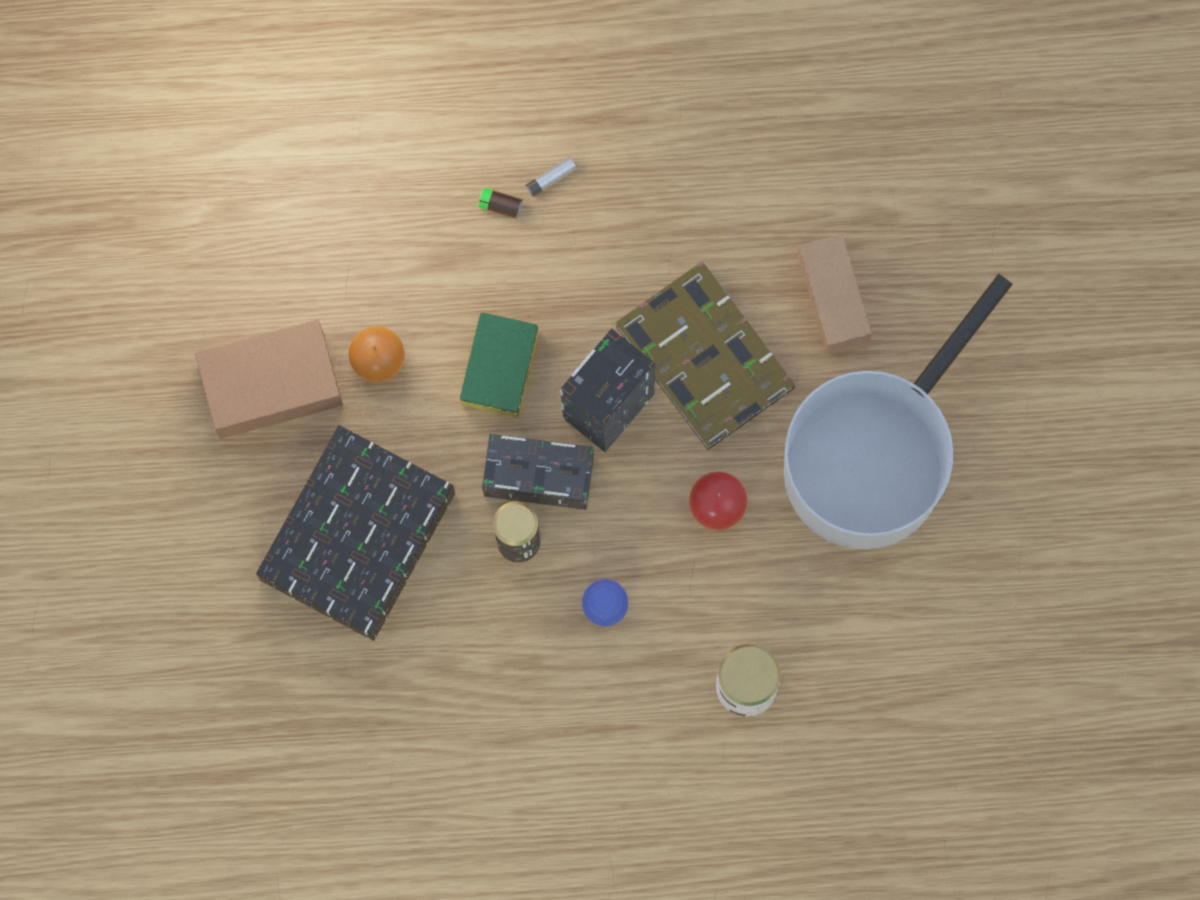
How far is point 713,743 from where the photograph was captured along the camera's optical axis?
4.371 metres

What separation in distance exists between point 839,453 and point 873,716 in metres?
0.324

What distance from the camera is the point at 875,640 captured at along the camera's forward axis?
4.393 metres

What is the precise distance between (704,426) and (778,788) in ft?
1.470

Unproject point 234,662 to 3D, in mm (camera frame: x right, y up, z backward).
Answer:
(-442, -257, -4394)

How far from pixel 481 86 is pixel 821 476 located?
25.54 inches

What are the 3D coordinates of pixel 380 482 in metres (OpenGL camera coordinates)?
(-0.264, -0.039, -4.374)

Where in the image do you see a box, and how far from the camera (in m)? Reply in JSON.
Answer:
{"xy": [356, 532], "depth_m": 4.363}

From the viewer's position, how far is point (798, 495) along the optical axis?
14.142 ft

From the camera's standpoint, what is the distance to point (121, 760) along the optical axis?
172.14 inches

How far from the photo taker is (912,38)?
14.884ft

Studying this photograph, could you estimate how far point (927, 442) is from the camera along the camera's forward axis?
14.549ft

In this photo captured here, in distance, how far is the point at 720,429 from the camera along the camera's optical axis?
4421mm

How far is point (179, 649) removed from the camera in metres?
4.398

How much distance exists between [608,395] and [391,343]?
0.998 feet
